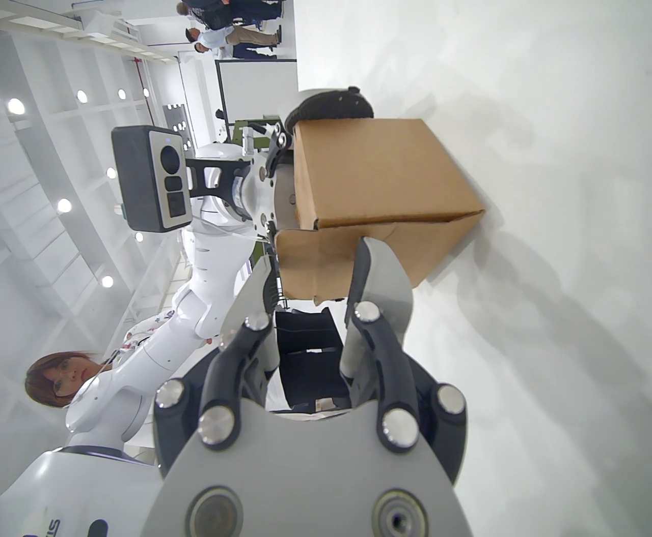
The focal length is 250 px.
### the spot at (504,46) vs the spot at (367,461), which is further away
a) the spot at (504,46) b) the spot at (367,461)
a)

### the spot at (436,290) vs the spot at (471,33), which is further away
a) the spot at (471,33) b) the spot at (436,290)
b)

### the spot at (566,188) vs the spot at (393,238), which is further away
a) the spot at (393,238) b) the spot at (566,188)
a)

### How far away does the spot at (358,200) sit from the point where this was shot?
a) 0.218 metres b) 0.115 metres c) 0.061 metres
b)

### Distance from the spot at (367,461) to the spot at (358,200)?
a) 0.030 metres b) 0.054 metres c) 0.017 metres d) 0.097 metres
d)

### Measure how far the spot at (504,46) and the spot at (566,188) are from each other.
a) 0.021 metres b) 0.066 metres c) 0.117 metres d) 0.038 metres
b)

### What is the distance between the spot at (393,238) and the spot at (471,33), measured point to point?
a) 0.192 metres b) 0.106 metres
b)

